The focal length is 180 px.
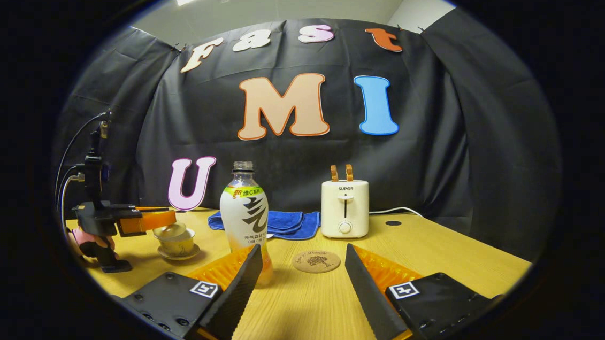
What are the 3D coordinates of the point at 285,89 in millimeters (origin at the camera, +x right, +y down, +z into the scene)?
(-75, -394, 664)

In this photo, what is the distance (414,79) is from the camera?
574 mm

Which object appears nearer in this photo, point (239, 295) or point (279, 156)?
point (239, 295)

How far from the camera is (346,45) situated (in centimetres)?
62.5

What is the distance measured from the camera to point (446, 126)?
1.701ft

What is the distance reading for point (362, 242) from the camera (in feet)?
1.237

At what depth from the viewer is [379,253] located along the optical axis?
1.008ft

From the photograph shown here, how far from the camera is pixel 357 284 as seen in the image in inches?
3.72

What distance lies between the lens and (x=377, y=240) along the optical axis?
0.378 metres

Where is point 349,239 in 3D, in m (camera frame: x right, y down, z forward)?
(0.123, 0.207, 0.410)

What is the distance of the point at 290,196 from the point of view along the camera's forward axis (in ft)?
2.261

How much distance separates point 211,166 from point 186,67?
0.821 meters

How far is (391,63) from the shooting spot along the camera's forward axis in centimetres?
59.7

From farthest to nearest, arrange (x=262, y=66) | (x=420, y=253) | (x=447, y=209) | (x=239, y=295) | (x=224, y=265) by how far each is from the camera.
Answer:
(x=262, y=66), (x=447, y=209), (x=420, y=253), (x=224, y=265), (x=239, y=295)

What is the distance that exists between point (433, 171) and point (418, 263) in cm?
49.3

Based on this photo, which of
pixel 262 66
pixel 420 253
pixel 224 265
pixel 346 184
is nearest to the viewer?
pixel 224 265

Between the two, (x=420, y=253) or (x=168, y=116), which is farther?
(x=168, y=116)

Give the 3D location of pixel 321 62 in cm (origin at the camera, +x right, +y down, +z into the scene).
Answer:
(8.1, -55.8, 64.2)

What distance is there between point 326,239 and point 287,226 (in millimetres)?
131

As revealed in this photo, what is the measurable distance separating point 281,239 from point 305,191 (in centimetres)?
28.2

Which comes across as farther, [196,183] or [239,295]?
[196,183]

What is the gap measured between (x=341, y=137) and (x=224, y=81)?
64.7cm

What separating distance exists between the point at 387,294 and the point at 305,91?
0.739m
